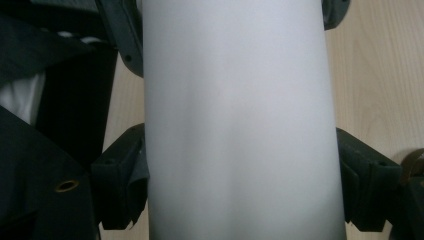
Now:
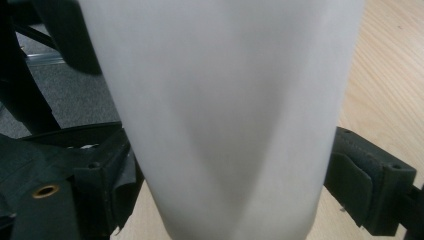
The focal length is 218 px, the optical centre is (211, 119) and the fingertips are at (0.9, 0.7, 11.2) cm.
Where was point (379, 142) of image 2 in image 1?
[371, 112]
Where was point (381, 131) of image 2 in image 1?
[375, 102]
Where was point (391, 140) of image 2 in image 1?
[380, 112]
